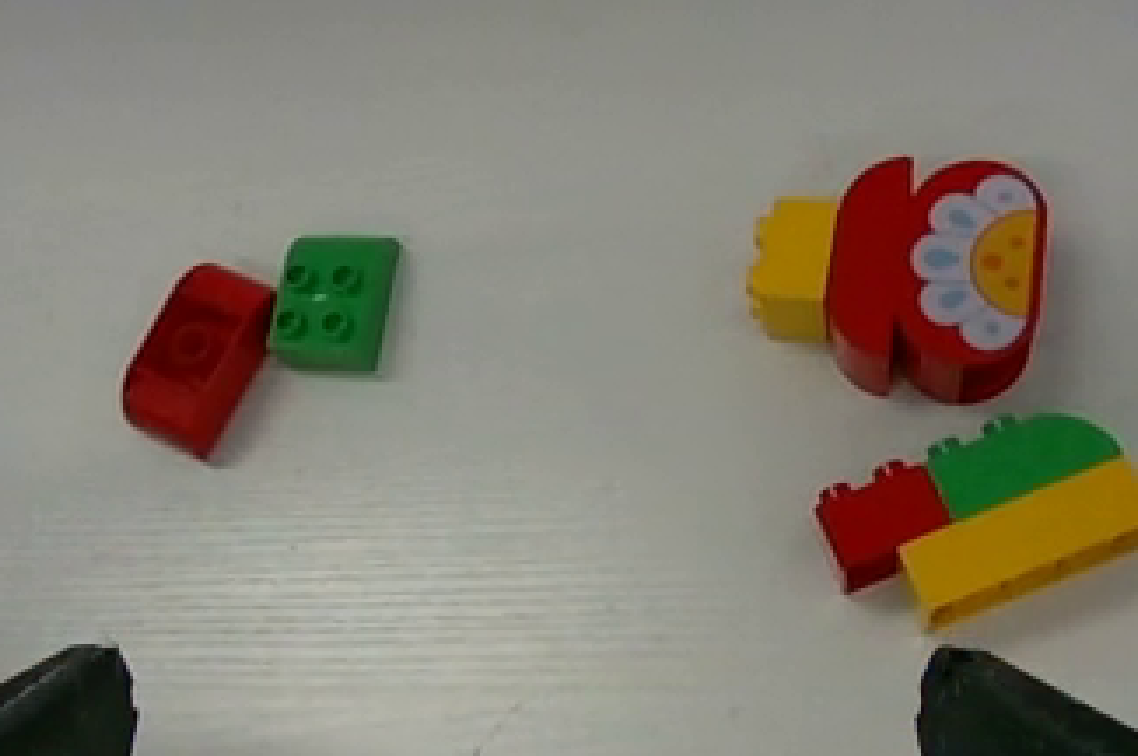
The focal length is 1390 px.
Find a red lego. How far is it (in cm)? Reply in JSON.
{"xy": [190, 376], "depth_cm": 45.0}
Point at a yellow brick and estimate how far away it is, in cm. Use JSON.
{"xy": [1094, 516], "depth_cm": 35.4}
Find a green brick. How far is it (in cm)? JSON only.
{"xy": [330, 323], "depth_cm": 44.2}
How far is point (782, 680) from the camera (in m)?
0.39
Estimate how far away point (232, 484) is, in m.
0.45
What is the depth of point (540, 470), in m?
0.43
